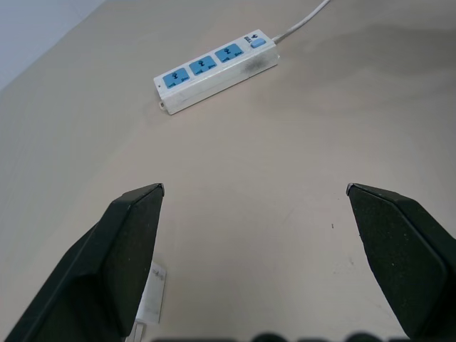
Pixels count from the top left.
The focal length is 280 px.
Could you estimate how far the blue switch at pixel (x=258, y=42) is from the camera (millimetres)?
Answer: Somewhere near 379 millimetres.
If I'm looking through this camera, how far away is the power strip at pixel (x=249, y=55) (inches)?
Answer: It's about 14.8 inches away.
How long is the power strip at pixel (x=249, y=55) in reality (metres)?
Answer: Looks like 0.170 metres.
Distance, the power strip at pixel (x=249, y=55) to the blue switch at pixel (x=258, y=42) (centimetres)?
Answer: It's about 2.3 centimetres.
